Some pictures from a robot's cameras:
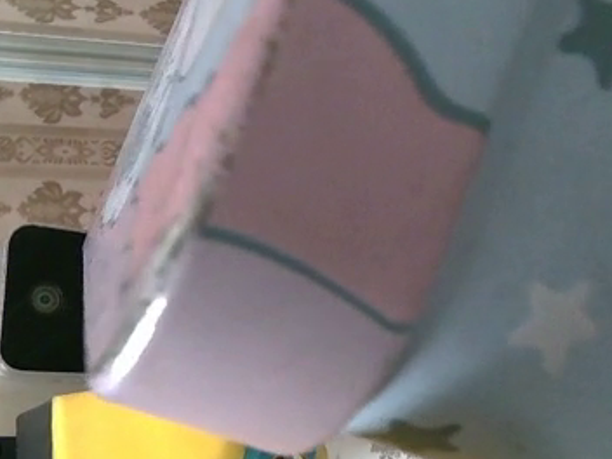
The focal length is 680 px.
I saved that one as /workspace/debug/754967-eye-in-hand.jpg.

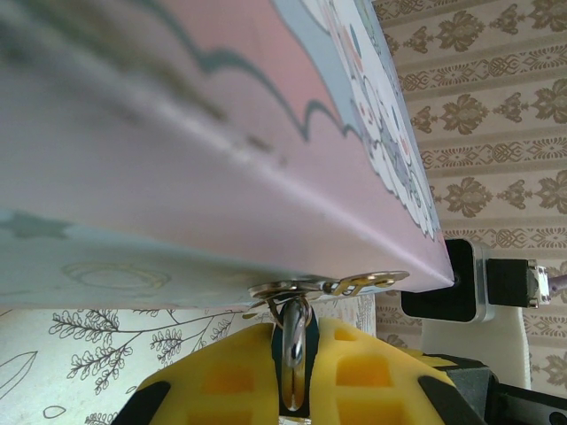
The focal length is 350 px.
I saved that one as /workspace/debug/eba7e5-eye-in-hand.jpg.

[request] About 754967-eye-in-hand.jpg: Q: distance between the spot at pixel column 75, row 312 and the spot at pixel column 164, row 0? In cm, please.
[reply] Close to 63.4 centimetres.
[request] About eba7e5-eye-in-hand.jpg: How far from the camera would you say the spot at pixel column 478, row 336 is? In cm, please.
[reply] Roughly 17.6 centimetres from the viewpoint.
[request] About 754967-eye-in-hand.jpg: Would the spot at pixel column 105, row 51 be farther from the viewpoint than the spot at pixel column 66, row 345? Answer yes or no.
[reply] Yes.
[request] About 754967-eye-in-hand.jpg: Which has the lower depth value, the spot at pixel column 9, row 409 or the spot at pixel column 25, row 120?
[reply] Pretty sure it's the spot at pixel column 9, row 409.
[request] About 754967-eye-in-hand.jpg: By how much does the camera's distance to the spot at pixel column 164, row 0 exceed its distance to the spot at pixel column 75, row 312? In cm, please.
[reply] The spot at pixel column 164, row 0 is farther by 56.6 centimetres.
